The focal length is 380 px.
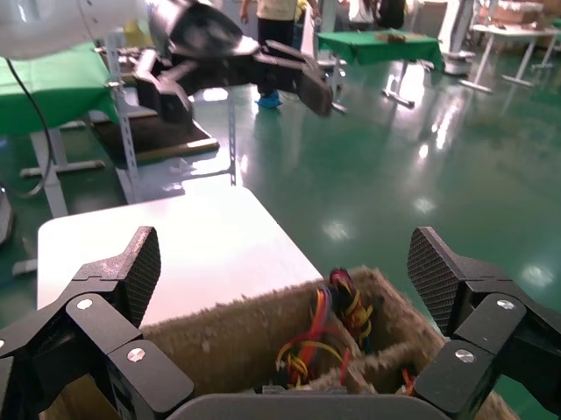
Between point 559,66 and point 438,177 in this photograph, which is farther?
point 559,66

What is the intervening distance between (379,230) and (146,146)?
1.123 metres

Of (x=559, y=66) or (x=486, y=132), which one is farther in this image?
(x=559, y=66)

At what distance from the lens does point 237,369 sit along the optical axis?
44.3 cm

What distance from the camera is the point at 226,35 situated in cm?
33.2

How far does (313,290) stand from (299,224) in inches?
53.98

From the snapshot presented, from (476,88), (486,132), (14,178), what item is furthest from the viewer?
(476,88)

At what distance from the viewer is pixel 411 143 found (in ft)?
8.586

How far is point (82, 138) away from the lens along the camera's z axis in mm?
2479

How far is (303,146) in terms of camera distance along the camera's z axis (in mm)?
2524

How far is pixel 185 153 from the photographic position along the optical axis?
5.512 feet

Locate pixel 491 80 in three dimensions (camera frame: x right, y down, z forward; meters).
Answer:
(2.084, -1.282, 3.909)

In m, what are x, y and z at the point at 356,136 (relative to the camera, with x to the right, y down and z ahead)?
(0.516, -0.502, 2.669)

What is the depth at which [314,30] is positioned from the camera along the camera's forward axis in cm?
322.4

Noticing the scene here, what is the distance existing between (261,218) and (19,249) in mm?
1276

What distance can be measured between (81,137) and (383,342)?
2.594 m

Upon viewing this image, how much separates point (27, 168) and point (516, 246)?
2616 mm

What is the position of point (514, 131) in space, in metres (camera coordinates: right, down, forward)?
(1.667, -0.559, 2.816)

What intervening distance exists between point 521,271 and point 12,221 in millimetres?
2275

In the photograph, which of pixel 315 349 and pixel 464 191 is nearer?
pixel 315 349

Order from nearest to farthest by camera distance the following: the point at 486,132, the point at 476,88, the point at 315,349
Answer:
1. the point at 315,349
2. the point at 486,132
3. the point at 476,88

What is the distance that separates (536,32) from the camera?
3.629 metres

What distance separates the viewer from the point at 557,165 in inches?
94.37
